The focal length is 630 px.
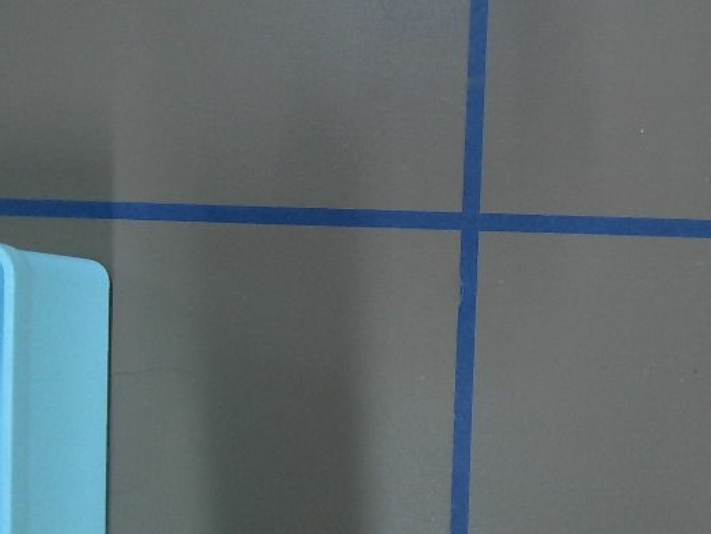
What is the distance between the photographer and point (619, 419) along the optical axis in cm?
35.8

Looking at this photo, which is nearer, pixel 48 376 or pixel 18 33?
pixel 48 376

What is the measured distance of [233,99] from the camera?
370 mm

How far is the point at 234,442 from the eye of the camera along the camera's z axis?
14.83 inches

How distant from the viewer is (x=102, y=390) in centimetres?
37.1

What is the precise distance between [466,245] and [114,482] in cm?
24.9

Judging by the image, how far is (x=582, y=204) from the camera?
355mm

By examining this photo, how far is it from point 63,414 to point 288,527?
0.464 feet

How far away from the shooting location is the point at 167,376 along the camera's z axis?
379mm

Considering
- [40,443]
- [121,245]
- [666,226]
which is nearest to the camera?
[40,443]

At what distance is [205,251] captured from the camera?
1.228 feet

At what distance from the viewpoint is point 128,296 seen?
0.379 metres

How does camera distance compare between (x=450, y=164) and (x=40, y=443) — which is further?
(x=450, y=164)

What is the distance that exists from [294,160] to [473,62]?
0.117 m

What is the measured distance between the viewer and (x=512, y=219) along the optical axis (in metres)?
0.359

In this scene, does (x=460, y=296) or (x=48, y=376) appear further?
(x=460, y=296)

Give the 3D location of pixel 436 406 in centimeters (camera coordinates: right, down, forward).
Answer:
(4.7, 8.0, 36.6)

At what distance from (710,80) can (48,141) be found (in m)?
0.384

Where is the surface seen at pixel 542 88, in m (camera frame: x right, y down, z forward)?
(0.107, -0.102, 0.355)

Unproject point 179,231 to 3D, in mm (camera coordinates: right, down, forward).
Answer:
(-103, -21, 375)

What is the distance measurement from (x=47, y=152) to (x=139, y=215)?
0.067 metres

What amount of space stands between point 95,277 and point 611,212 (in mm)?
292

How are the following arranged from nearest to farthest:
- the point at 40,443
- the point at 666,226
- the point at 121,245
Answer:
1. the point at 40,443
2. the point at 666,226
3. the point at 121,245
